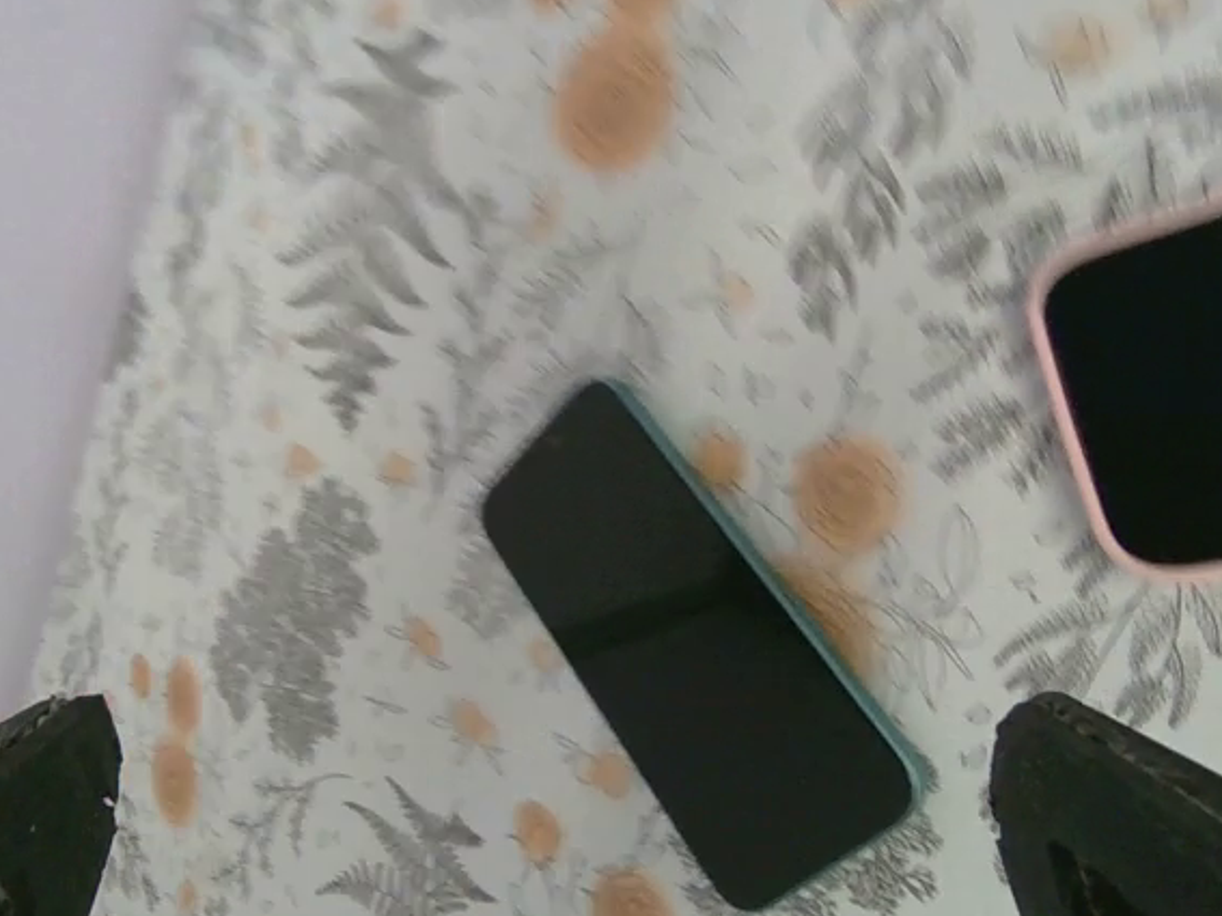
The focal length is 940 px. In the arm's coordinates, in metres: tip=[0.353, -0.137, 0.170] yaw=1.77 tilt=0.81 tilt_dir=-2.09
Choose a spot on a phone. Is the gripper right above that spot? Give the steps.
Phone: at (768, 753)
Where the gripper would land: (986, 583)
Gap right in the image ~ -0.052 m
Gap up in the image ~ -0.048 m
Image right, in the arm's axes = (cos(yaw), sin(yaw)) = (cos(1.77), sin(1.77)) = (-0.198, 0.980)
Image up, in the arm's axes = (-sin(yaw), cos(yaw)) = (-0.980, -0.198)
Move = gap right * image right + gap up * image up = -0.052 * (-0.198, 0.980) + (-0.048) * (-0.980, -0.198) = (0.057, -0.041) m
Goal = tip + move = (0.353, -0.137) + (0.057, -0.041) = (0.410, -0.178) m
Distance to move = sqrt(0.057**2 + (-0.041)**2) = 0.070 m
Lined up (within 0.02 m)? 0.070 >= 0.02, so no
